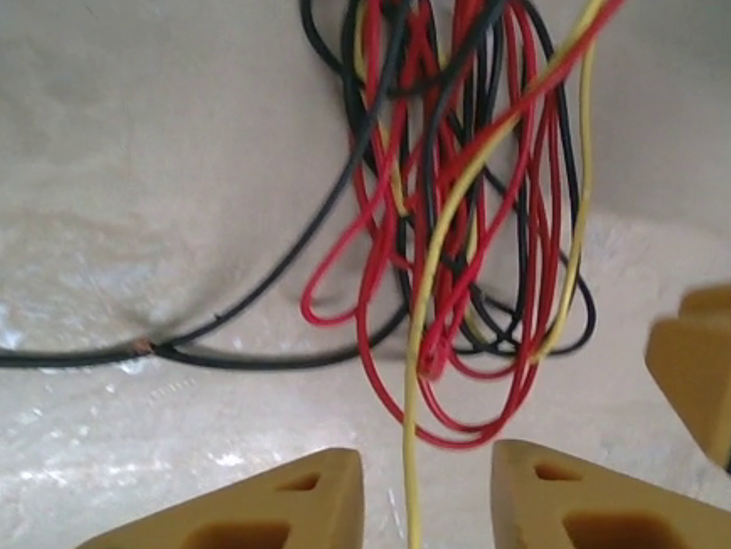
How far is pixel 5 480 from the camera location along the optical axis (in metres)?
0.182

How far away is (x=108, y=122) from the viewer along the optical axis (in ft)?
0.579

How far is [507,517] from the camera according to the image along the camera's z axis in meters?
0.078

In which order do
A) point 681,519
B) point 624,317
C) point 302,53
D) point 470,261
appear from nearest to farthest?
point 681,519, point 302,53, point 470,261, point 624,317

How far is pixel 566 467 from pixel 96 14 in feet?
0.518

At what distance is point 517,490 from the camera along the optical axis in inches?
2.98

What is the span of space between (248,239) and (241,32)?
0.199ft

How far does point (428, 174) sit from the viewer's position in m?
0.201

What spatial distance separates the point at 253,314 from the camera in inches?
8.15

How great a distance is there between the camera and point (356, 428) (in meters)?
0.234

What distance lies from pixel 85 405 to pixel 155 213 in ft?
0.183

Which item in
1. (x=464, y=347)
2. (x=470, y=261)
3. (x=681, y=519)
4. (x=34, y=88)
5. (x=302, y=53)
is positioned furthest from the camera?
(x=464, y=347)

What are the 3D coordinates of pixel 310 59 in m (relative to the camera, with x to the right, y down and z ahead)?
(-0.017, -0.066, 0.200)

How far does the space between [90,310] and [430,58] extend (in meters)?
0.124

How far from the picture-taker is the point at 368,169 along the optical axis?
0.215 metres

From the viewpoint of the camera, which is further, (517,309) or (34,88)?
(517,309)

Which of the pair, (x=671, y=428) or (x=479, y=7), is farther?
(x=671, y=428)

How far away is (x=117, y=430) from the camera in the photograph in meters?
0.194

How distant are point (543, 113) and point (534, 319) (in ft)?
0.249

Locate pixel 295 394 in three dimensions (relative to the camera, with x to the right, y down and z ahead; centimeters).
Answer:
(-2.2, 3.9, 21.9)

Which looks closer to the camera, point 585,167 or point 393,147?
point 393,147

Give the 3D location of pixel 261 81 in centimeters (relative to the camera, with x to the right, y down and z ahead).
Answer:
(-3.0, -5.7, 19.4)

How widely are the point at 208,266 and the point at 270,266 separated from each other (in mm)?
19
